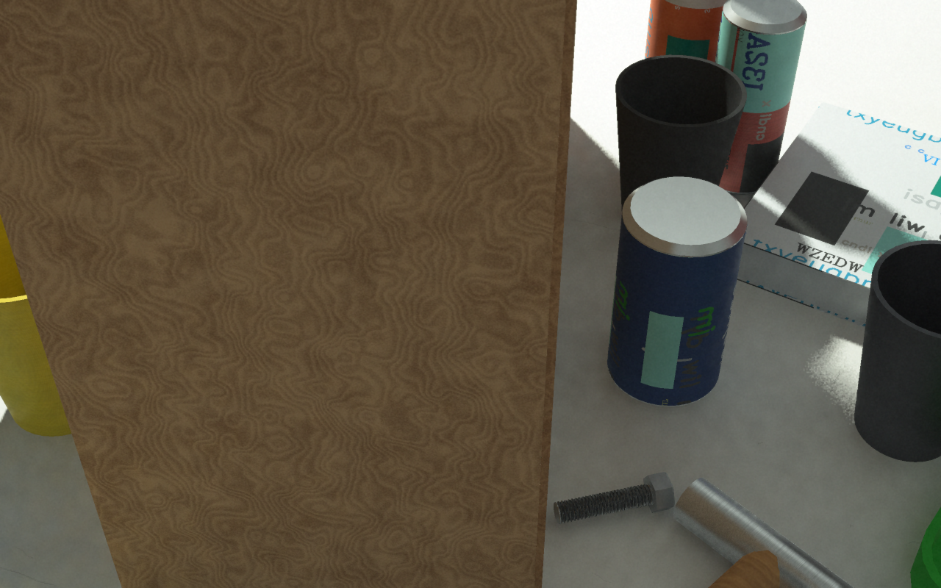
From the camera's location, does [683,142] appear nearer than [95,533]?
No

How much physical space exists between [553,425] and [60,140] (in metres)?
0.369

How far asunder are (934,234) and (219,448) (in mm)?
489

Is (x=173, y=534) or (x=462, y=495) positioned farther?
(x=173, y=534)

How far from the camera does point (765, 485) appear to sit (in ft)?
2.244

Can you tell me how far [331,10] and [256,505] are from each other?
9.90 inches

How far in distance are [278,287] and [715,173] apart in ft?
1.350

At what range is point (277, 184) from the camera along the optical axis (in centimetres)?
43.0

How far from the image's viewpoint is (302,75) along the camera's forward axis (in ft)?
1.309

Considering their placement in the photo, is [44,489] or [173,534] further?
[44,489]

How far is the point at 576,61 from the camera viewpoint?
1.002 m

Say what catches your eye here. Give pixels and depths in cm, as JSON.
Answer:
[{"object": "book", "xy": [840, 209], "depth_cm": 81.1}]

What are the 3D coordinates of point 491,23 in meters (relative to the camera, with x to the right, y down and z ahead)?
(0.006, -0.082, 0.381)

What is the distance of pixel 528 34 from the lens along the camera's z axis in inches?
15.05

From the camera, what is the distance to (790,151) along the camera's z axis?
85.8cm

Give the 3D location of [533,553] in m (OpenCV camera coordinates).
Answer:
(0.028, 0.115, 0.558)

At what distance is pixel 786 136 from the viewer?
0.925 metres

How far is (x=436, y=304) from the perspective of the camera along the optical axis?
461 millimetres
